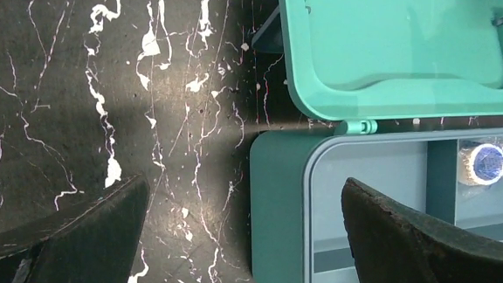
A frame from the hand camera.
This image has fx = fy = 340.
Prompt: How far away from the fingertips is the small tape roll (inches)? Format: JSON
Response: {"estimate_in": 7.3}

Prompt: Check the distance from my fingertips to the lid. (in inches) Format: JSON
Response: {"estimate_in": 7.2}

